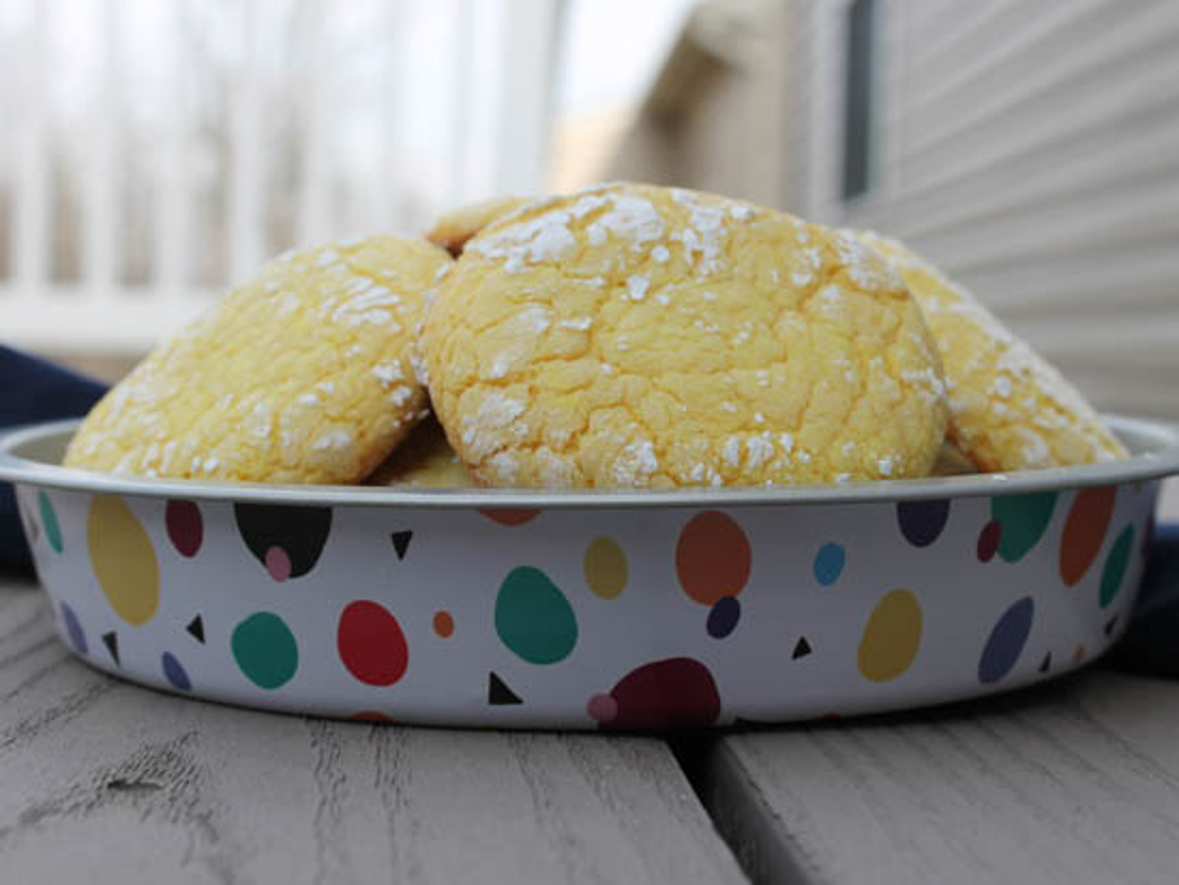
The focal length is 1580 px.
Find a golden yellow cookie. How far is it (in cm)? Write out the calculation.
Location: (678, 348)
Edge pixels: (429, 331), (939, 369)
Size in the image = √((939 − 429)² + (369 − 331)²) = 511 px
Physical size ≈ 8.8 cm
Depth = focal length × physical size / size in the image = 1580 × 8.8 / 511 = 27.2 cm
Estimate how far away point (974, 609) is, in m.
0.265
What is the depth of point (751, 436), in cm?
26.2
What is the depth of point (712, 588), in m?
0.251
